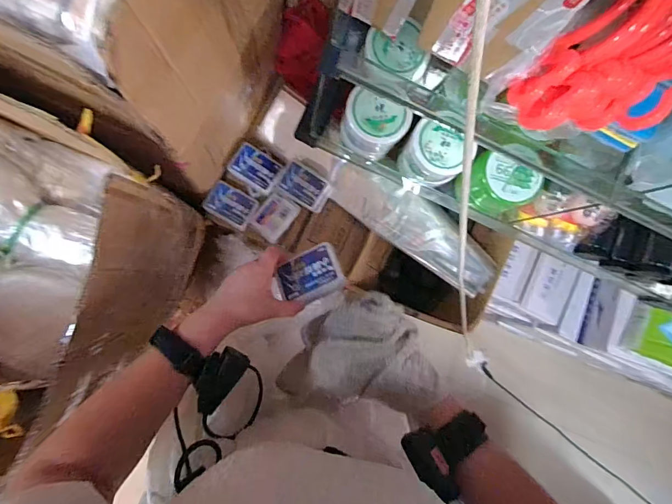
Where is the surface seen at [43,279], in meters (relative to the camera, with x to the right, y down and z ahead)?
(-0.429, 0.040, 0.575)

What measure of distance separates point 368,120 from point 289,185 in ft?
0.700

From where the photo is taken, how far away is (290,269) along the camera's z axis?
20.87 inches

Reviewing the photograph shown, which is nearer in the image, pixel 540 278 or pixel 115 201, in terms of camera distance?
pixel 115 201

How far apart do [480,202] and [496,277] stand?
7.69 inches

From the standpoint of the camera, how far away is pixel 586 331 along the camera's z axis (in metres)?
1.056

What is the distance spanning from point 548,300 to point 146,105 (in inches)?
40.40

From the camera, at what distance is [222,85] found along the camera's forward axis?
1.848 feet

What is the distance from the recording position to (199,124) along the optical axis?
55.5cm

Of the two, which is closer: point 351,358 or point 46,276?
point 351,358

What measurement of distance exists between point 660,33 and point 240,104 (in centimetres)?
54.1

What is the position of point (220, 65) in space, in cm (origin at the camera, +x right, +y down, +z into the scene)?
(-15.8, -25.5, 53.8)

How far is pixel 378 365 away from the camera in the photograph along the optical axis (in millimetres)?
459

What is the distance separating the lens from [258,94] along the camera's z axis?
2.354ft

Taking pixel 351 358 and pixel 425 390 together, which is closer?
pixel 425 390

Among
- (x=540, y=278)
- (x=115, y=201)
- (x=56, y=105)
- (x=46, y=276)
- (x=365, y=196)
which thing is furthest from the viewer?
(x=540, y=278)

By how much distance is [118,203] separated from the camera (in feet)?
1.371

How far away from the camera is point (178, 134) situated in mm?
520

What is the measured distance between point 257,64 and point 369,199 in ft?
1.049

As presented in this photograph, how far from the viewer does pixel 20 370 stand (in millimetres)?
549

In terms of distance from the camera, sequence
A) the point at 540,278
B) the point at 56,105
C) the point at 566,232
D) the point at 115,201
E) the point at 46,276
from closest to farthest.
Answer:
the point at 115,201, the point at 56,105, the point at 46,276, the point at 566,232, the point at 540,278

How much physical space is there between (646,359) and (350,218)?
0.862m

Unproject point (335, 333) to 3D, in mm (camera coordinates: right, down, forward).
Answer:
(-1, 108, 520)
